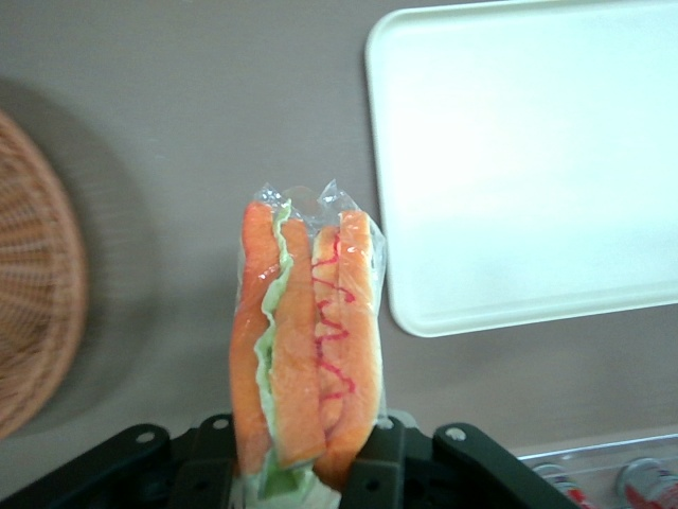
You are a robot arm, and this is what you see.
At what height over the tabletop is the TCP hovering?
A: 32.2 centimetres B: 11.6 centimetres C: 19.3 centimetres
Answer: C
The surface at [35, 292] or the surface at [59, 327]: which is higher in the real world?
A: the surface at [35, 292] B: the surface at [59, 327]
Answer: B
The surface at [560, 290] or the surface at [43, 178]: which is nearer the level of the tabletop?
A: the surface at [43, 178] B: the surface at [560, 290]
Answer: B
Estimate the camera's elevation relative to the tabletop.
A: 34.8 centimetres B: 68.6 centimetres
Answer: A
